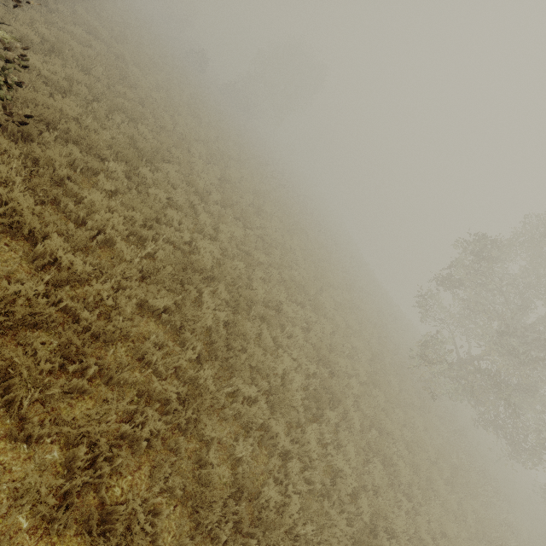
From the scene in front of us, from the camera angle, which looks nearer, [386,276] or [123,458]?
[123,458]

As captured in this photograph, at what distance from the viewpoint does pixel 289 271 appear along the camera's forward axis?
1226cm

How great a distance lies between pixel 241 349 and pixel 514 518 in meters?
17.2

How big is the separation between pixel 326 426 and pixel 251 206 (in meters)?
11.4

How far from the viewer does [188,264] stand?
680 cm

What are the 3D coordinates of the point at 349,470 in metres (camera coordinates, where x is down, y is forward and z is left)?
(4.43, 6.12, -1.71)

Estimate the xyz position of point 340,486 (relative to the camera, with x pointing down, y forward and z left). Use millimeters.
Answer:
(4590, 5863, -1457)

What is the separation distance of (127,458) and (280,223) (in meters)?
14.1

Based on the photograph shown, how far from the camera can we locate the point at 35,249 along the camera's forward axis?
4.26 metres

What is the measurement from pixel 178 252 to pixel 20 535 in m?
5.18

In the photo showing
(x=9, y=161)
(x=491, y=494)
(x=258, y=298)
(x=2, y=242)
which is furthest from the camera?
(x=491, y=494)

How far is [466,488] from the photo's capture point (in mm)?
11070

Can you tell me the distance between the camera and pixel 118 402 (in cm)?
389

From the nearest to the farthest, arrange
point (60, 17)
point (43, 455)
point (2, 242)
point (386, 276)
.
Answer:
point (43, 455) < point (2, 242) < point (60, 17) < point (386, 276)

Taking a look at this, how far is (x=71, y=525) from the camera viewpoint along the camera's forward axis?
280 cm

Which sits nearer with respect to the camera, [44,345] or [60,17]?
[44,345]

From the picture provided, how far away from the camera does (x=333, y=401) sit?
807cm

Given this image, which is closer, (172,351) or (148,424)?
(148,424)

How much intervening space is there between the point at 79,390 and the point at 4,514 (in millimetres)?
1289

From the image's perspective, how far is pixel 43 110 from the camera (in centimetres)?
614
